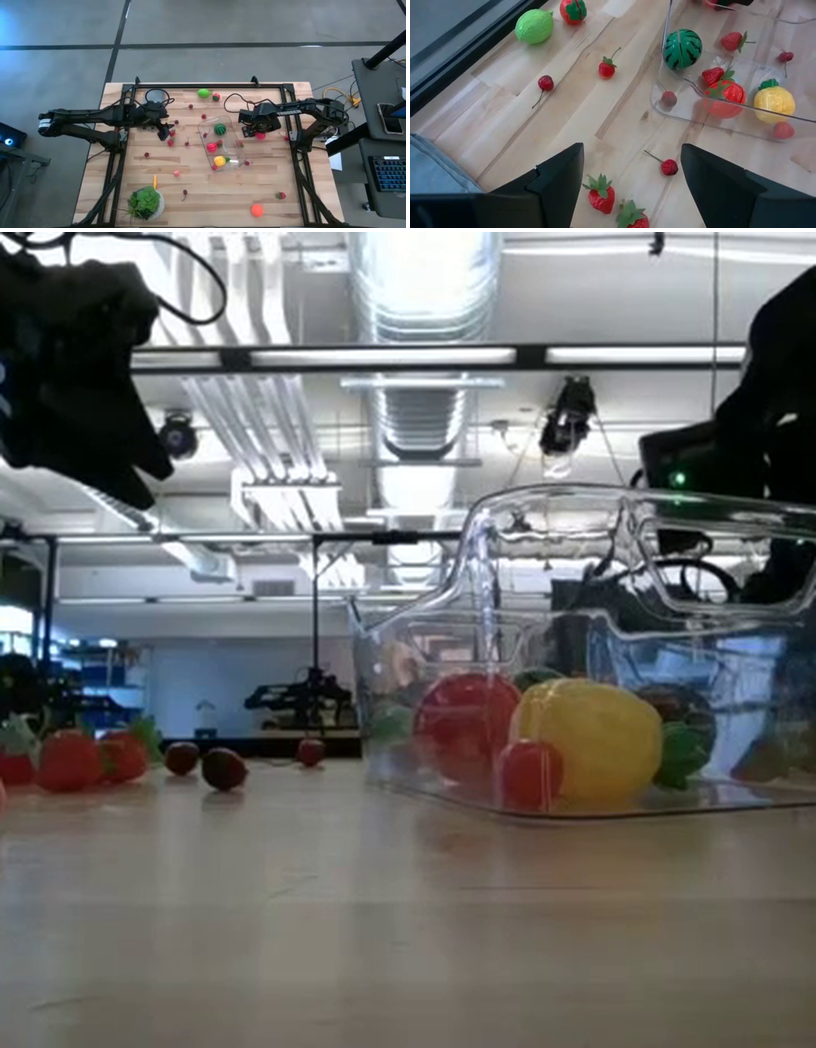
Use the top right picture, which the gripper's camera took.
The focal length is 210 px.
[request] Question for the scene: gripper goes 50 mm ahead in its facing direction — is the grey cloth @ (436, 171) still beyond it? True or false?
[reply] True
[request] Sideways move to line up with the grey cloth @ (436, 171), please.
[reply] The horizontal offset in the image from the tool tip to the grey cloth @ (436, 171) is 224 mm left.
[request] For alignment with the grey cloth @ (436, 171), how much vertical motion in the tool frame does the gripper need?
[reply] The vertical component of the grey cloth @ (436, 171)'s offset from the gripper axis, in the wrist image, is 90 mm down.
